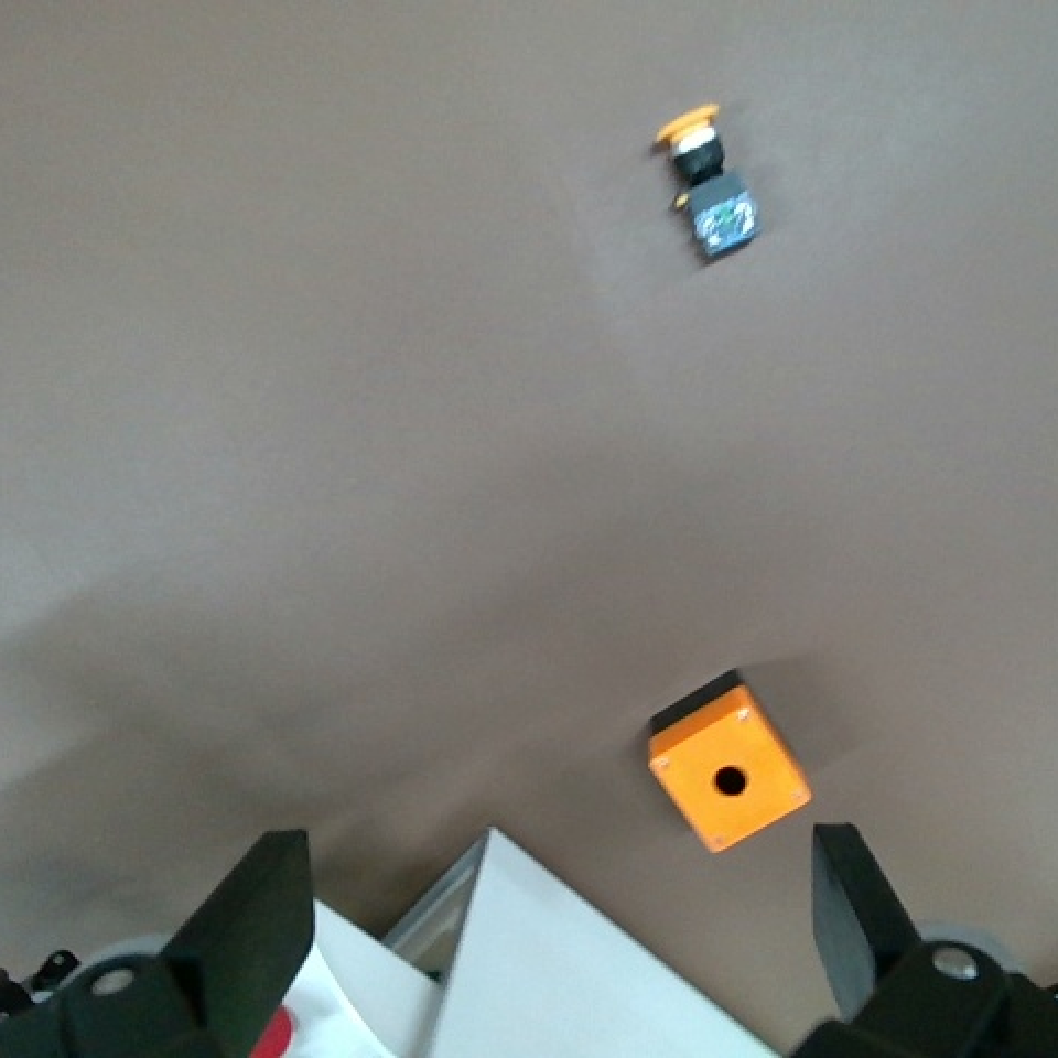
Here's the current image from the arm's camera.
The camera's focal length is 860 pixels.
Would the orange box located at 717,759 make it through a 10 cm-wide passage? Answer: Yes.
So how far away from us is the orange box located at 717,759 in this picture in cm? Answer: 52.4 cm.
